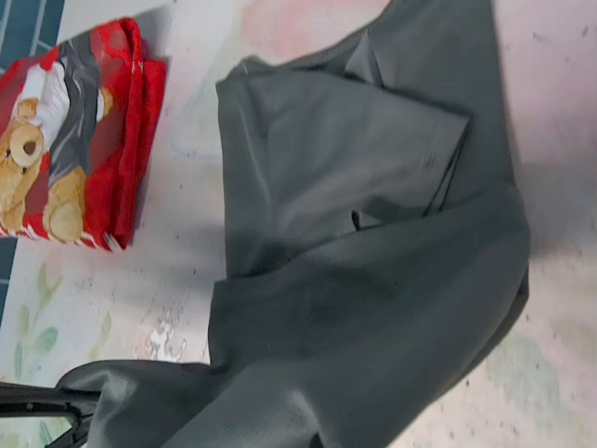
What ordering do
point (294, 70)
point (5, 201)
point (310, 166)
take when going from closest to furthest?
point (310, 166), point (294, 70), point (5, 201)

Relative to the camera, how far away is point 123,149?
0.416 m

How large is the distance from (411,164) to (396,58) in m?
0.076

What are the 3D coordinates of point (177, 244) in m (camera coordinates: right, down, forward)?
(-0.107, 0.018, 0.383)

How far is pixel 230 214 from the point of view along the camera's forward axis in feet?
1.115

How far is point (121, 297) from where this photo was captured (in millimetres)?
421

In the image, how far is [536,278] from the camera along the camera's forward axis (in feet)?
0.677

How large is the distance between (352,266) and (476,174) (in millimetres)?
92

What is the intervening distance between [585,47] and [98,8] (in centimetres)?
57.0

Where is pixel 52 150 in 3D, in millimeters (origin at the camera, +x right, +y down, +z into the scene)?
(-250, -70, 441)

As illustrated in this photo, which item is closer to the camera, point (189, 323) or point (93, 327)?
point (189, 323)

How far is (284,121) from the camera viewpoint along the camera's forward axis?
324 millimetres

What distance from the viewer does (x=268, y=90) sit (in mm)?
340

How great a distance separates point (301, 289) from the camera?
27.6 cm

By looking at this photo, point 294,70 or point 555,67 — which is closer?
point 555,67

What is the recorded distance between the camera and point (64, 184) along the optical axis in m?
0.420

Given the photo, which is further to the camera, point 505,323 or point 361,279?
point 361,279

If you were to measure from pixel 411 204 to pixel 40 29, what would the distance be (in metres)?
0.658

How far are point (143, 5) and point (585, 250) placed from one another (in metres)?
0.506

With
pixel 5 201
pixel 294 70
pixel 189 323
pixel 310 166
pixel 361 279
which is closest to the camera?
pixel 361 279

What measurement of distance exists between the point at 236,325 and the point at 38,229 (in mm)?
269

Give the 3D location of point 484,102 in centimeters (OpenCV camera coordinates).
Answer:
(11.4, -6.8, 23.6)

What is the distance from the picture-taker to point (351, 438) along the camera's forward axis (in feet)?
0.286
